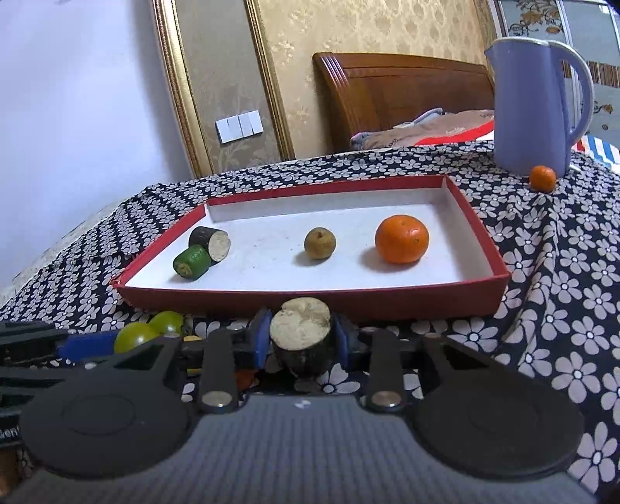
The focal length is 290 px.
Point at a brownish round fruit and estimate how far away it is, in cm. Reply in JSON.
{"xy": [320, 243], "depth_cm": 24.7}
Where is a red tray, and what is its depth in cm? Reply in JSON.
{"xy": [500, 287], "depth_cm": 14.6}
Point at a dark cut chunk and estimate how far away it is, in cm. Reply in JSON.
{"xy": [211, 240], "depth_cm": 28.2}
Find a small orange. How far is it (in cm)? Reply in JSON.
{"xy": [543, 178], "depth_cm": 28.2}
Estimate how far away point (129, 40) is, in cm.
74.2
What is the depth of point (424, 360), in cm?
7.7
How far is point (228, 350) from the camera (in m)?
0.080
